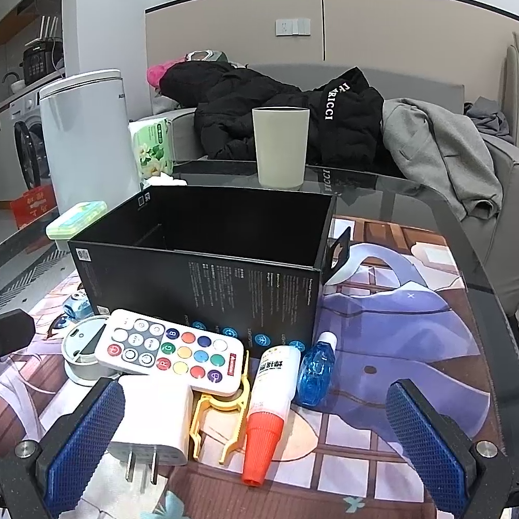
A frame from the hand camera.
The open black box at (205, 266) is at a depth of 173 mm.
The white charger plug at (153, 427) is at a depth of 137 mm.
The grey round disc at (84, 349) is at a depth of 192 mm.
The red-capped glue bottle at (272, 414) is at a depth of 152 mm.
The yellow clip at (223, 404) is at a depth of 171 mm.
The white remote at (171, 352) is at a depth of 178 mm.
